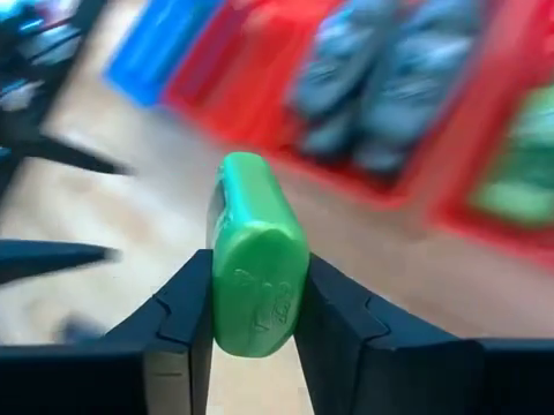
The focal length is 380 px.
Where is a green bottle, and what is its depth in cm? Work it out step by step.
Position in the image: (259, 243)
Opposite edges: (213, 257), (309, 250)
Size in pixels = sqrt((309 - 213)**2 + (257 - 250)**2) = 96 px
Actual size ~ 2.1 cm
Depth = focal length * actual size / size in pixels = 380 * 2.1 / 96 = 8.3 cm
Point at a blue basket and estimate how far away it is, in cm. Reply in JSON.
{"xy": [150, 53], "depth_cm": 43.5}
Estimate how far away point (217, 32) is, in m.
0.35
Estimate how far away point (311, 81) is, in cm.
25.0
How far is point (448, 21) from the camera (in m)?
0.21
